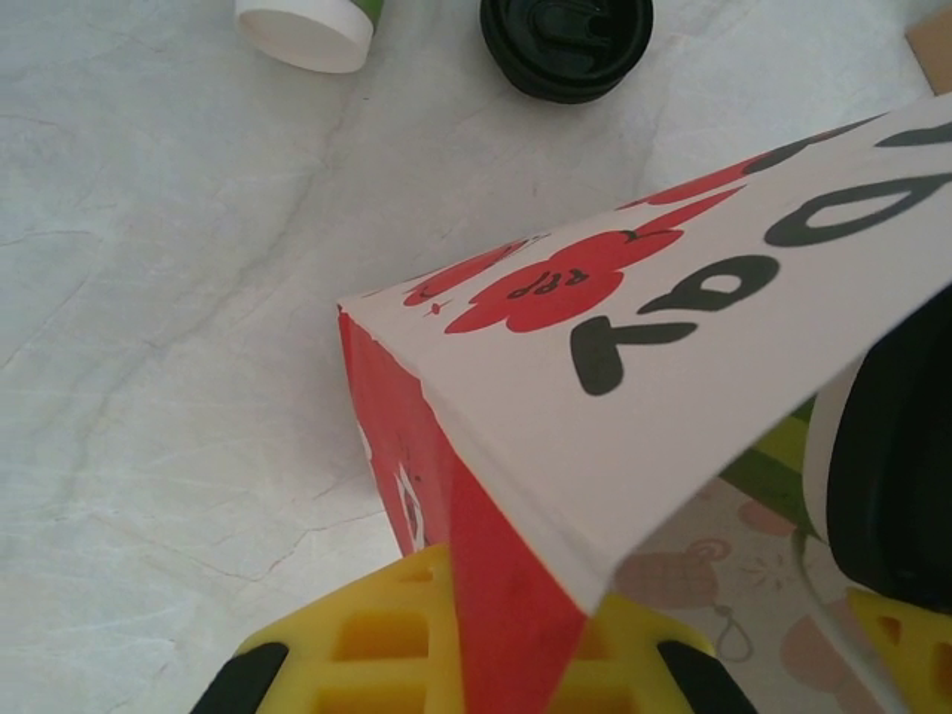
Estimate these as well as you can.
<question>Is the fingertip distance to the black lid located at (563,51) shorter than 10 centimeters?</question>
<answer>no</answer>
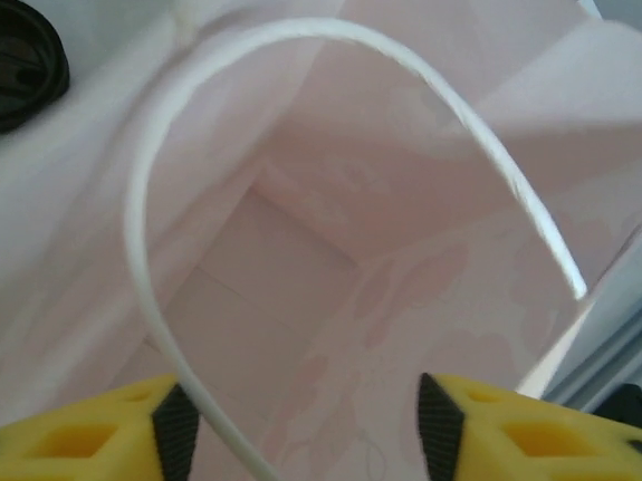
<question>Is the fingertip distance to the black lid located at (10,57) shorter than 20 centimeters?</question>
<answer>no</answer>
